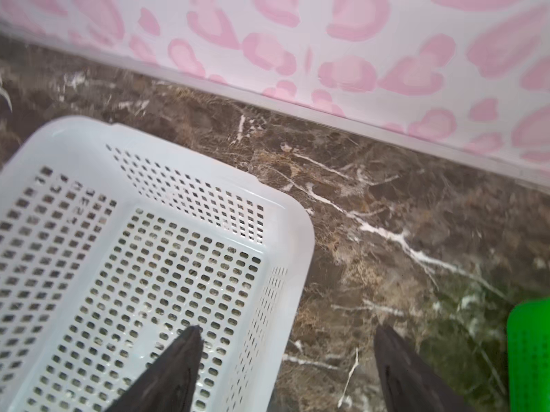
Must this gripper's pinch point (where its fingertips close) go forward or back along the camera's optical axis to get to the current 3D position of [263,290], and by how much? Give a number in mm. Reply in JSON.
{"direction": "forward", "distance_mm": 171}

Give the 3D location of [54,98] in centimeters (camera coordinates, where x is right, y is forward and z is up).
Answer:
(-32.7, 36.0, 15.0)

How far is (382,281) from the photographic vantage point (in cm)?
26.8

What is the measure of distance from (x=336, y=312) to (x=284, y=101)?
0.288m

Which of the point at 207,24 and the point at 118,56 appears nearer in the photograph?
the point at 207,24

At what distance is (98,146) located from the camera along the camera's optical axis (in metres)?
0.235

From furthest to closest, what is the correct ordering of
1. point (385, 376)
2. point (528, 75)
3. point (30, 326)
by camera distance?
1. point (30, 326)
2. point (528, 75)
3. point (385, 376)

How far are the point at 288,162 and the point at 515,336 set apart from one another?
309 millimetres

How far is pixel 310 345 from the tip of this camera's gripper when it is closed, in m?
0.187

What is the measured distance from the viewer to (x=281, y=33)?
10.93 inches

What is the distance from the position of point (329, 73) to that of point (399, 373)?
31.6 centimetres

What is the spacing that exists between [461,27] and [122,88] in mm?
435

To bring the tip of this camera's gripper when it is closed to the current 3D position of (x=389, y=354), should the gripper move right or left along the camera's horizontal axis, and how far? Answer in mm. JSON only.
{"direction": "right", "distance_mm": 36}

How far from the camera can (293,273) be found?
6.92 inches

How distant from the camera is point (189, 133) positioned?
0.337 meters

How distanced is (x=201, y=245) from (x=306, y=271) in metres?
0.161

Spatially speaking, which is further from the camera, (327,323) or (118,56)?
(118,56)

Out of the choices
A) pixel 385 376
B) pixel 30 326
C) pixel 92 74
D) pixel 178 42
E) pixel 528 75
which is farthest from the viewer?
pixel 92 74

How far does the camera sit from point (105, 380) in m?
0.251

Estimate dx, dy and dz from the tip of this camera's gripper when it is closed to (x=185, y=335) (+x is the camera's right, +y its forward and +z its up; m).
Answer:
(-0.036, -0.008, 0.006)

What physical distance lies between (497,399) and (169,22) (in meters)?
0.568

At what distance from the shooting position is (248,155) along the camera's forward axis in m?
0.324

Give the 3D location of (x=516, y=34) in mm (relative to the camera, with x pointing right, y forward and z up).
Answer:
(221, 201, 148)

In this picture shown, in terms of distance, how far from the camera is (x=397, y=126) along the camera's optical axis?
338 millimetres

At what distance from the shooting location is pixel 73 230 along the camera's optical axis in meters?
0.262

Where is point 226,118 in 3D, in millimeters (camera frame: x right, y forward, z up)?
(-70, 342, 119)

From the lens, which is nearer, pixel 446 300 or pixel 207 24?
pixel 446 300
